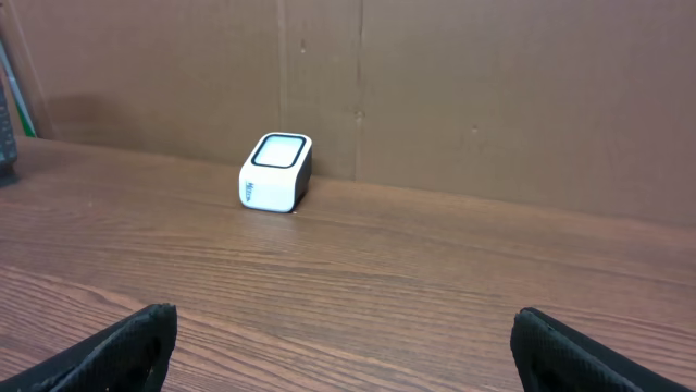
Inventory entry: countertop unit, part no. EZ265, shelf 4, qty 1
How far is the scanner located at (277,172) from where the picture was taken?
The camera is 51.7 centimeters from the scanner located at (277,172).
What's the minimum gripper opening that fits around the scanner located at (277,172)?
I'd say 10.9 centimeters.
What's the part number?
EZ265
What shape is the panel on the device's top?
Square-like with rounded corners
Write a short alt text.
A small white device with a dark-framed panel sits on a brown wood-grain surface in front of a cardboard backdrop.
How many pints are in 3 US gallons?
24 pints
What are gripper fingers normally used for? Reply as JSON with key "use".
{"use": "grasping and holding objects"}
